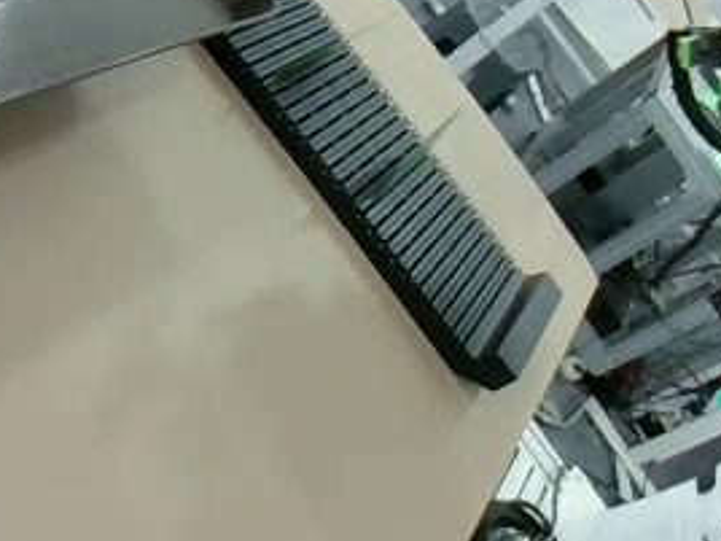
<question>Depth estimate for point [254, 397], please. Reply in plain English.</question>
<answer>In this image, the depth of point [254, 397] is roughly 25.8 inches.</answer>
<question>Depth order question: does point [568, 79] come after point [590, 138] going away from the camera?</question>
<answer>Yep</answer>
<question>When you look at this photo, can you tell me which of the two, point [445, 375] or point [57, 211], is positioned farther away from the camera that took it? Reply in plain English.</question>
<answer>From the camera's viewpoint, the farther of point [445, 375] and point [57, 211] is point [445, 375].</answer>
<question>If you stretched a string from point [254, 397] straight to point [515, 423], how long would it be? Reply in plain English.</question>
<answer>Point [254, 397] and point [515, 423] are 12.4 inches apart.</answer>
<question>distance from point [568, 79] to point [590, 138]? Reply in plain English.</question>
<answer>The actual distance between point [568, 79] and point [590, 138] is close to 47.9 inches.</answer>
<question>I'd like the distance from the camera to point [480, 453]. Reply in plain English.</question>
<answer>Relative to the camera, point [480, 453] sits at a depth of 32.4 inches.</answer>
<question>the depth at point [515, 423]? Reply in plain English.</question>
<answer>The depth at point [515, 423] is 34.7 inches.</answer>
